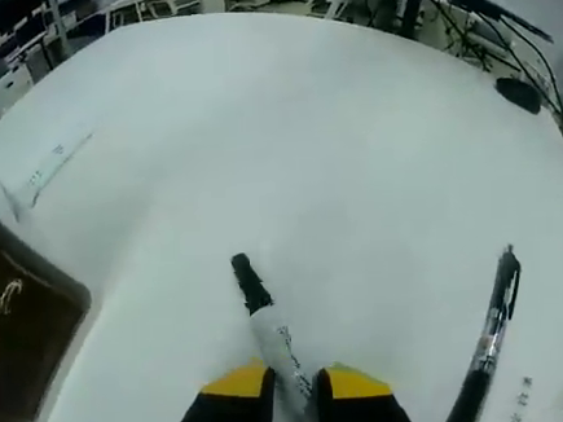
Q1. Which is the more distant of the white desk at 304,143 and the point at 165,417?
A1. The white desk at 304,143

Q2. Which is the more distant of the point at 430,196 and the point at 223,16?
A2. The point at 223,16

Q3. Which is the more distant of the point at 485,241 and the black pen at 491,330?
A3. The point at 485,241

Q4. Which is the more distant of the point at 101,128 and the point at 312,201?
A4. The point at 101,128

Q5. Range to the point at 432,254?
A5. 14.8 centimetres

